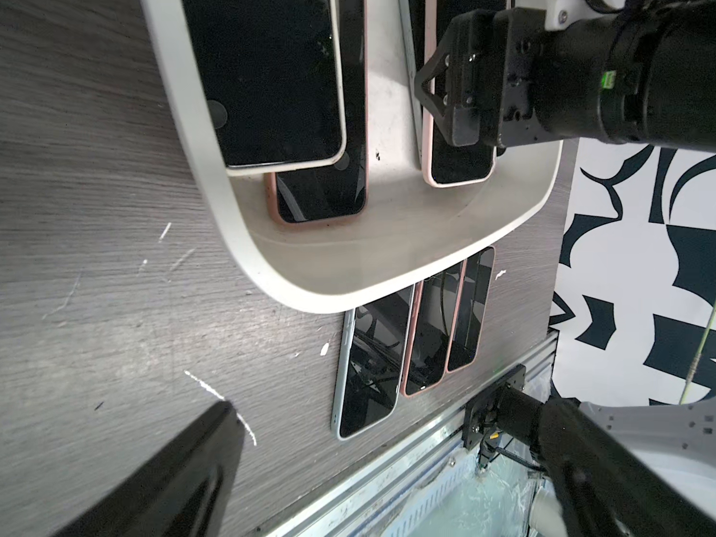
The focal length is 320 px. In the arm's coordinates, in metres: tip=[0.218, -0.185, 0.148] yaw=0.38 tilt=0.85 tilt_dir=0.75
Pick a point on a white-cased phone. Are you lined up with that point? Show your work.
White-cased phone: at (264, 58)
Spot straight below the gripper: (214, 299)
Error right in the picture ≈ 0.019 m
Error up in the picture ≈ 0.116 m
Picture right, in the arm's axes = (cos(yaw), sin(yaw)) = (cos(0.38), sin(0.38)) = (0.929, 0.371)
Picture up, in the arm's axes = (-sin(yaw), cos(yaw)) = (-0.371, 0.929)
Move = error right · picture right + error up · picture up = 0.019 · (0.929, 0.371) + 0.116 · (-0.371, 0.929) = (-0.025, 0.115) m
Target = tip + move = (0.218, -0.185) + (-0.025, 0.115) = (0.193, -0.070) m
Length of the move = √((-0.025)² + 0.115²) = 0.118 m
Lined up (within 0.02 m)? 0.118 ≥ 0.02, so no
